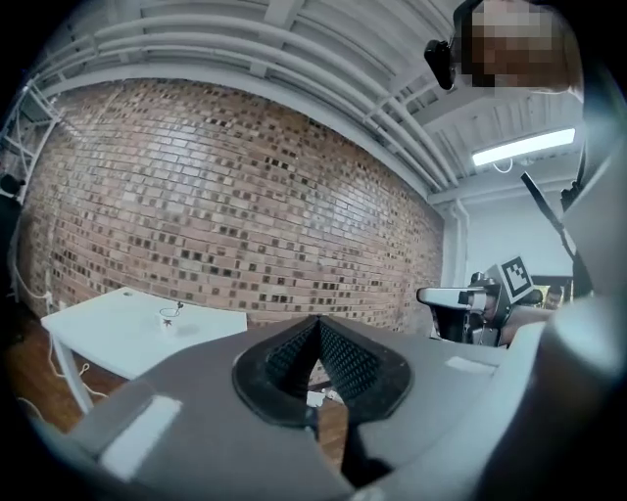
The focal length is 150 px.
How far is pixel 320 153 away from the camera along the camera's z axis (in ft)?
3.61

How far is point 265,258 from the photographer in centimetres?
90.3

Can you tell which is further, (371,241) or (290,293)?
(371,241)

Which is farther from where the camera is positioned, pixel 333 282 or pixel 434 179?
pixel 434 179

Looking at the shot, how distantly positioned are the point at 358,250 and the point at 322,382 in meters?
1.21

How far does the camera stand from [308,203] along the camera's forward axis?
3.416 ft

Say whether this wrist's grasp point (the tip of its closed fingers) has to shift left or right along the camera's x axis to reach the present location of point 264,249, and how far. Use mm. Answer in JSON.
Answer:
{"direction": "left", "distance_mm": 325}

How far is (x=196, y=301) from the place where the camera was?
704 mm

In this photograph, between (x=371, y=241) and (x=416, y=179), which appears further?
(x=416, y=179)

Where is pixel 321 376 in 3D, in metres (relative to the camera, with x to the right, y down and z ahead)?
(0.059, 1.095, 1.013)

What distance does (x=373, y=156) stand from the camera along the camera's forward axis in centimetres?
139.6

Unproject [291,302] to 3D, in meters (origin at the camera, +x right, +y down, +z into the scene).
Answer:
(-0.159, 0.384, 0.968)

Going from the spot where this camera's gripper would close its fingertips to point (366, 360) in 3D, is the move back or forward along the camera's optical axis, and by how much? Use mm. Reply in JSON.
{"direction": "back", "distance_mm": 53}

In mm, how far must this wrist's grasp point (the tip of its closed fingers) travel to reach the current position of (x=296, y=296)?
932

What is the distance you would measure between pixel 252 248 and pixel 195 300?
47.3 cm

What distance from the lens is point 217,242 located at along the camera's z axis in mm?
776

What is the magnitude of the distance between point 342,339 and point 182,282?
99.1 cm

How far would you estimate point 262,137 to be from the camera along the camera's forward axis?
0.89 meters

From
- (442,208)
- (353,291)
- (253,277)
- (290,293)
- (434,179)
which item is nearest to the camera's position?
(253,277)

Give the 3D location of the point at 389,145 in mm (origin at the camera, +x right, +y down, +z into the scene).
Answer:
(897, -1225, 1466)

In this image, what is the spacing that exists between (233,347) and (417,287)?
2.26m

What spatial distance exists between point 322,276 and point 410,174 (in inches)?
74.86

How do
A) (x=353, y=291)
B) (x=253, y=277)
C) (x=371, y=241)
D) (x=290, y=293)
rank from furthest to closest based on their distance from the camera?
(x=371, y=241) → (x=353, y=291) → (x=290, y=293) → (x=253, y=277)

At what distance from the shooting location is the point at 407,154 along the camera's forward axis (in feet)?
4.43

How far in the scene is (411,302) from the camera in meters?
1.67

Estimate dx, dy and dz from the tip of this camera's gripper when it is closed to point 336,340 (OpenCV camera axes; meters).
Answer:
(0.005, 0.003, -0.030)

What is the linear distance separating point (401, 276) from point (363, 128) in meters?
1.74
